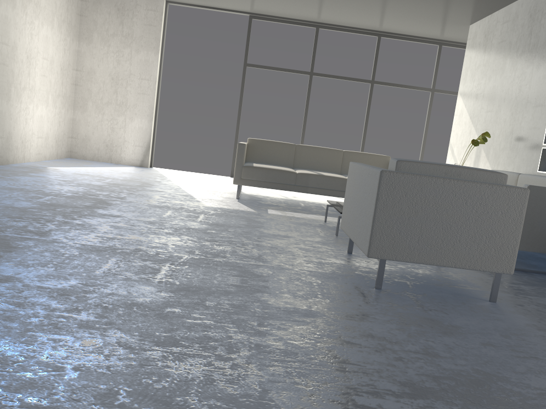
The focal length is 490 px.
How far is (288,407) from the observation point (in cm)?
125

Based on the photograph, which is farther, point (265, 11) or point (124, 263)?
point (265, 11)

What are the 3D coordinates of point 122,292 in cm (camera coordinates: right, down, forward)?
(-60, 35, 192)

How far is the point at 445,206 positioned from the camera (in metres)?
2.37

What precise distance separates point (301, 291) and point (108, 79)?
6.07 metres

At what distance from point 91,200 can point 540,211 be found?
3296 mm

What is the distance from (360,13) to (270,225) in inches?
159

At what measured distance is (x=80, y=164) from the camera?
6602 mm

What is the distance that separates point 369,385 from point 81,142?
688 centimetres

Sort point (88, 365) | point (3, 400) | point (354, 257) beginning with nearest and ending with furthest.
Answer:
point (3, 400)
point (88, 365)
point (354, 257)

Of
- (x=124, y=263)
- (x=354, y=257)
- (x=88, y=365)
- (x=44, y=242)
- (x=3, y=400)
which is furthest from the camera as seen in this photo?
(x=354, y=257)

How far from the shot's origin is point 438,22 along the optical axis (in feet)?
21.4

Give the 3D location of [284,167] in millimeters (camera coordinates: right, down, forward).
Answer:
(128, -411, 5405)

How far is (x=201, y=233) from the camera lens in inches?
126

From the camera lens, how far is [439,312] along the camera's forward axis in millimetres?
2186

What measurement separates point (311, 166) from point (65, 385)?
4.70 meters

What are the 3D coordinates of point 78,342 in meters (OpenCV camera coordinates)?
(-0.58, 0.41, 1.45)

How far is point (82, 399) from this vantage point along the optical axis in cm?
117

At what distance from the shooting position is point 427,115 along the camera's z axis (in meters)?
7.63

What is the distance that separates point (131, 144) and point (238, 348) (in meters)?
6.32

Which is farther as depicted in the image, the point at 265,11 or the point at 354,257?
the point at 265,11

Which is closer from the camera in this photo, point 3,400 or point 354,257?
point 3,400

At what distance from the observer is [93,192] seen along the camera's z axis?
433 centimetres
